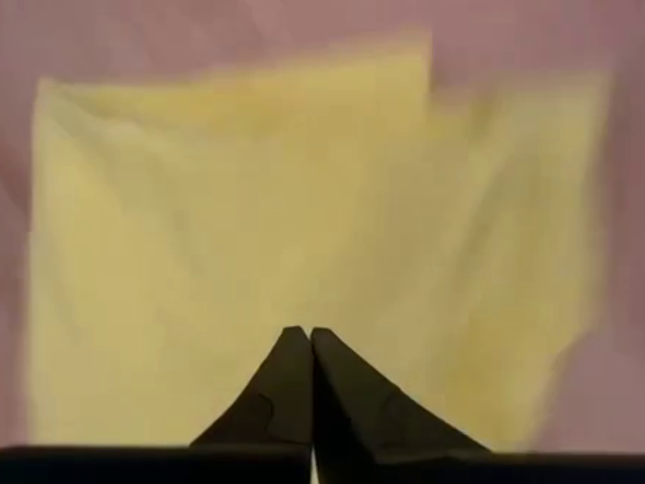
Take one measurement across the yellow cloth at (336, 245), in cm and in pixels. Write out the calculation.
Real span ≈ 23.8 cm
Endpoints: (30, 242), (596, 249)
Span in pixels = √((596 − 30)² + (249 − 242)²) = 566 px
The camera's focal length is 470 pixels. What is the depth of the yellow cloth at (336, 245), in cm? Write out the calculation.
Depth = focal length × real span / span in pixels = 470 × 23.8 / 566 = 19.8 cm
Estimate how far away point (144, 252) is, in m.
0.210
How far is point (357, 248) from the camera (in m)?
0.186
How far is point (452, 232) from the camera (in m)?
0.175
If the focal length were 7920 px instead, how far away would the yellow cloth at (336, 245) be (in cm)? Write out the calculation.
Depth = focal length × real span / span in pixels = 7920 × 23.8 / 566 = 333.0 cm
